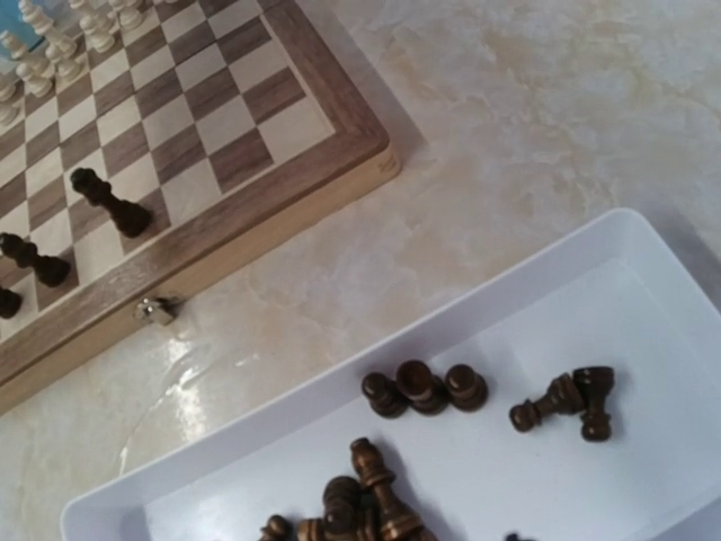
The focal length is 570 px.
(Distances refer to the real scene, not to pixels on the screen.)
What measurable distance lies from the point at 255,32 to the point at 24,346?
0.23 meters

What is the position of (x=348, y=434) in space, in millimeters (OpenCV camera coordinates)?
(-3, 68, 233)

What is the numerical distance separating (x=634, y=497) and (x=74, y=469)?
0.26 meters

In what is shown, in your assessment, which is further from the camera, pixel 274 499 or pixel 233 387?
pixel 233 387

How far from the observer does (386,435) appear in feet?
0.75

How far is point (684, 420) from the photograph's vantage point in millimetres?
194

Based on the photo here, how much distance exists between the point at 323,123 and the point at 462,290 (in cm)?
10.8

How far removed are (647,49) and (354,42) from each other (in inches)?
6.66

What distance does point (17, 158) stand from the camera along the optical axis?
35.9 cm

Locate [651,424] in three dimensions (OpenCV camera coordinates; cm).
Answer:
(11.1, 5.7, 19.7)

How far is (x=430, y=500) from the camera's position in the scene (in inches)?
8.30

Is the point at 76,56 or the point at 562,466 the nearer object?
the point at 562,466

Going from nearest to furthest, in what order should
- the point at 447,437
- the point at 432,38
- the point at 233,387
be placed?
the point at 447,437 < the point at 233,387 < the point at 432,38

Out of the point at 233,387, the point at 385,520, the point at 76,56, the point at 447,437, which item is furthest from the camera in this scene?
the point at 76,56

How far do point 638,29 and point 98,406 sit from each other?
13.77 inches

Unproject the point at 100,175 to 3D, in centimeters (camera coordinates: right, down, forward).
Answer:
(-15.0, -5.6, 31.9)

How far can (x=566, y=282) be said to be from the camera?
232 millimetres

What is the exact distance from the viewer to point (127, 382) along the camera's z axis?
0.921ft

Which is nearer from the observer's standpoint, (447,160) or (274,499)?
(274,499)

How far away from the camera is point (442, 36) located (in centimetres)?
31.8

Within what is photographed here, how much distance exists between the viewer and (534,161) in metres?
0.26

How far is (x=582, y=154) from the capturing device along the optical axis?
0.844ft

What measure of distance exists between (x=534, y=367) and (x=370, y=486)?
79 millimetres
